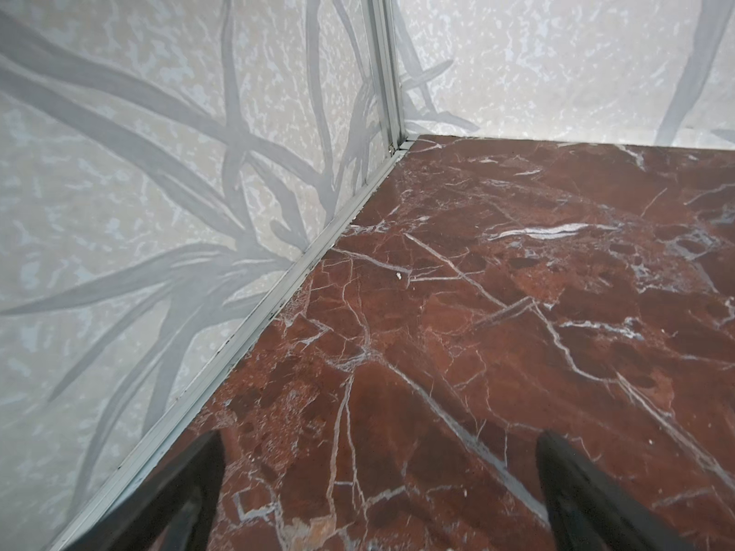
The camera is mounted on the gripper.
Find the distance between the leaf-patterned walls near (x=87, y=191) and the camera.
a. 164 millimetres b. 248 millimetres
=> b
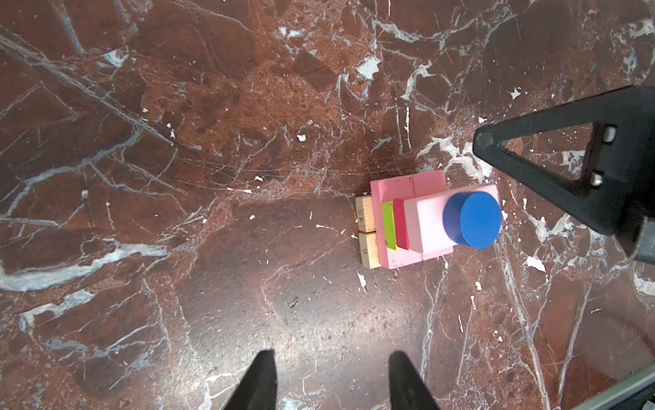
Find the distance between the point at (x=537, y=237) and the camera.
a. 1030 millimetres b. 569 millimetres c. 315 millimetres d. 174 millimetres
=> c
